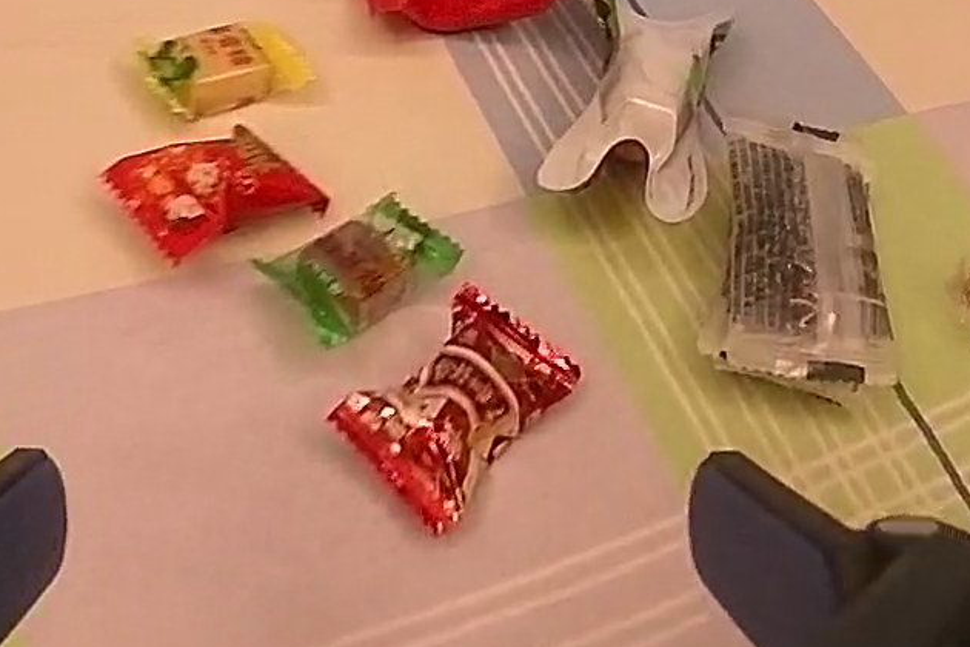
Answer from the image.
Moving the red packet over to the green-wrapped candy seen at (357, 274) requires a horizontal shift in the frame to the right.
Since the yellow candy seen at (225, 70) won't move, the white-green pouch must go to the left in the image to meet it.
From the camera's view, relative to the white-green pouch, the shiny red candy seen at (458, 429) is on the left.
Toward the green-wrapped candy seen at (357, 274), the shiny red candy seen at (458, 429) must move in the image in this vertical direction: up.
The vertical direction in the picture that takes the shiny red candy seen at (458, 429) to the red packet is up.
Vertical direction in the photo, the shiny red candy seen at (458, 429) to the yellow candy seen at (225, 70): up.
